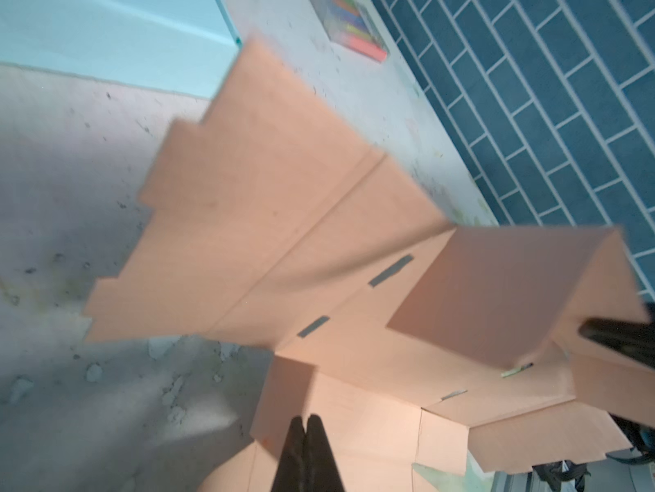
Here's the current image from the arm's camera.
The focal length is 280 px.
Estimate how far from the lens the point at (434, 49) is. I need it in metres. Reply in plain English.
From the lens, the point at (434, 49) is about 0.660 meters away.
Distance, the point at (349, 274) to the point at (43, 461) in metres? Reply in plain English.
Taking depth into account, the point at (349, 274) and the point at (43, 461) are 0.135 meters apart.
Now find how far the point at (400, 153) is from the point at (129, 67). I need it in metres. Reply in plain English.
The distance of the point at (129, 67) from the point at (400, 153) is about 0.340 meters.
